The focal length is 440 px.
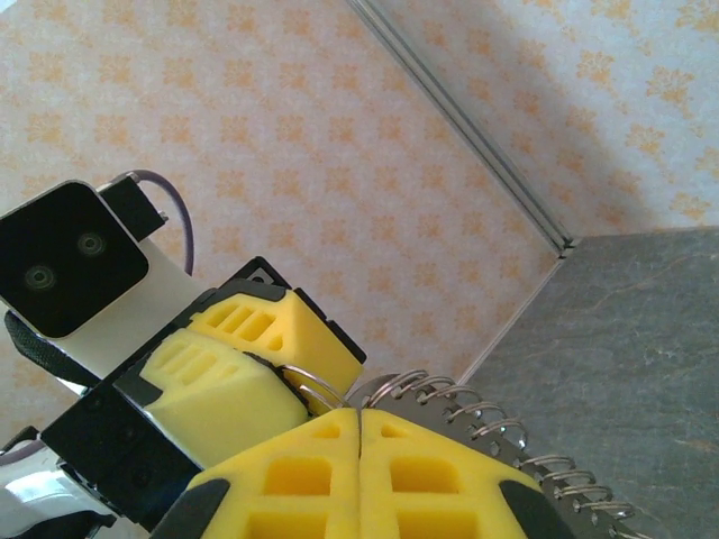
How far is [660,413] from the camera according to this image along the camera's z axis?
0.471m

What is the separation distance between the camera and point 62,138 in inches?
26.59

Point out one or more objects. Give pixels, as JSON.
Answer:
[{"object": "thin wire bend", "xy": [317, 381]}]

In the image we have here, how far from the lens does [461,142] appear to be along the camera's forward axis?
2.821ft

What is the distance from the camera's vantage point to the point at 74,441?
0.140 meters

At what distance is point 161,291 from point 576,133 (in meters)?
0.695

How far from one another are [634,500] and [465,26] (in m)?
0.664

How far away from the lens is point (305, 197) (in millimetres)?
783

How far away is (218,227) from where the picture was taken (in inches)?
29.28

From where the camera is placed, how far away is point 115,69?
0.692 m

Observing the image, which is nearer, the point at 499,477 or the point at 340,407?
the point at 499,477

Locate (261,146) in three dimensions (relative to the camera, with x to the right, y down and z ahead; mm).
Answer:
(-178, -206, 758)

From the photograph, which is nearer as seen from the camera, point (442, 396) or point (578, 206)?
point (442, 396)

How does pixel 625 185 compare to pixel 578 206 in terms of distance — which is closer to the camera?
pixel 625 185

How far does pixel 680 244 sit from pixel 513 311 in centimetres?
33.5

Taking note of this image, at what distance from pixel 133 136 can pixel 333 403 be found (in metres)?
0.742

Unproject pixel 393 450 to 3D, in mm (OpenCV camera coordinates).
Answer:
(5, 30, 72)

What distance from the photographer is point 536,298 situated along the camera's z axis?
80.8cm
